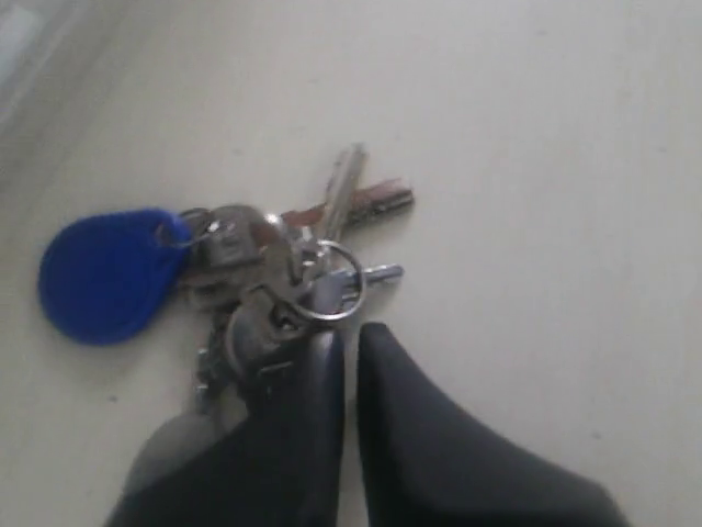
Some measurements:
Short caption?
Keys with a blue fob
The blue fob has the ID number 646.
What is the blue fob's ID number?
The blue fob's ID number is 646.
Not the pixel distance, the real one: how far is the point at x=402, y=288 from the keys located at x=274, y=258? In millimeters, please.
about 32 mm
Which one is more in the foreground, the point at x=307, y=316 or the point at x=687, y=88?
the point at x=307, y=316
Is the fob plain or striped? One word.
Plain
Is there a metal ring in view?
Yes, there is a metal ring in view.
